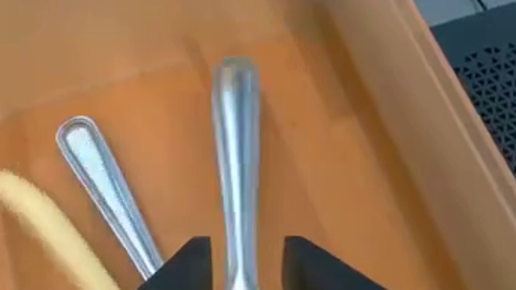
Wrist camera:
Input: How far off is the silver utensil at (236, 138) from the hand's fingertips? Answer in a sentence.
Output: The silver utensil at (236, 138) sits 0.102 m from the gripper's fingertips.
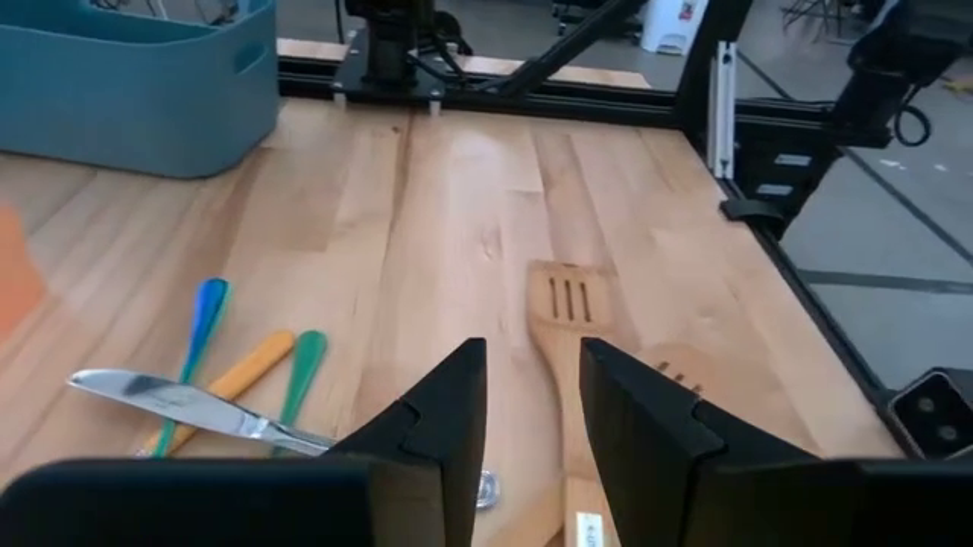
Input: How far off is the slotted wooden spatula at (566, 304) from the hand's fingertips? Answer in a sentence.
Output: The slotted wooden spatula at (566, 304) sits 0.257 m from the gripper's fingertips.
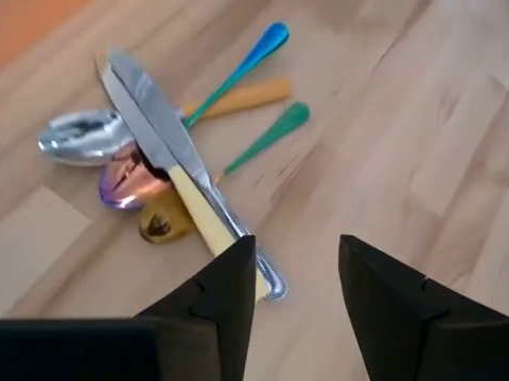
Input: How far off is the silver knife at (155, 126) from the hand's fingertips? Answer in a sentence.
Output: The silver knife at (155, 126) sits 0.177 m from the gripper's fingertips.
